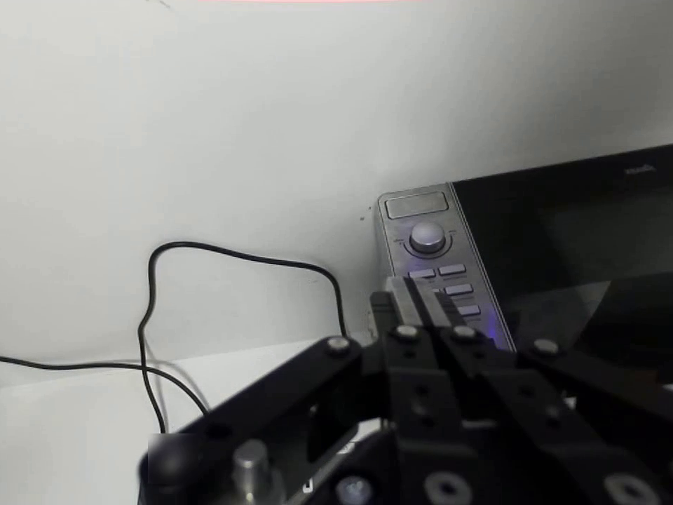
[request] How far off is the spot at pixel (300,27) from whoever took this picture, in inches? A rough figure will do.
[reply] Maybe 15 in.
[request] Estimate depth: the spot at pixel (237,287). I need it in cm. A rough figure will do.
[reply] Around 62 cm.
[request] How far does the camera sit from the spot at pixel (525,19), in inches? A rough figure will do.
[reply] It's roughly 15 in from the lens.
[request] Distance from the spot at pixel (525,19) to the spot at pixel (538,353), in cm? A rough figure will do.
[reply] It's about 36 cm.
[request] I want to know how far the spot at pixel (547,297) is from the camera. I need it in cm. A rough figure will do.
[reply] 40 cm.
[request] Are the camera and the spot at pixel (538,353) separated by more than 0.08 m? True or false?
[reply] true
